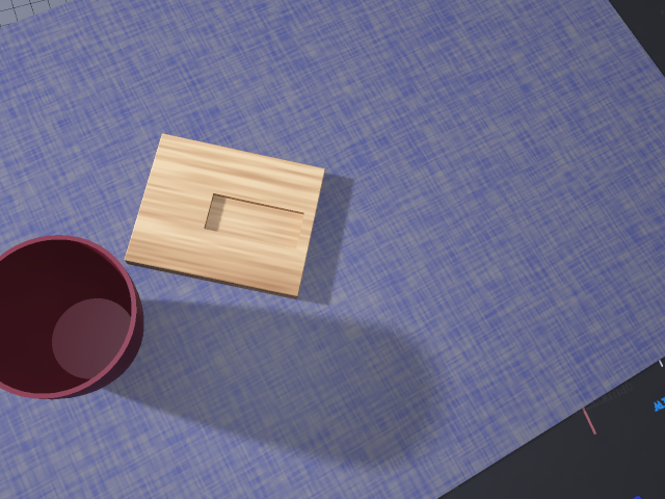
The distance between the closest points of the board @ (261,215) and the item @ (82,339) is 22 mm.
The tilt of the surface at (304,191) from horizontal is 0 degrees.
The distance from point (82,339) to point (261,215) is 139 mm.
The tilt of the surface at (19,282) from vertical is 7 degrees.
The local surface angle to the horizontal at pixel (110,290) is 74 degrees.
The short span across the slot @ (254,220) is 26 mm.
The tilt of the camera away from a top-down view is 17 degrees.
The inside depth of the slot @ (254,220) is 4 mm.
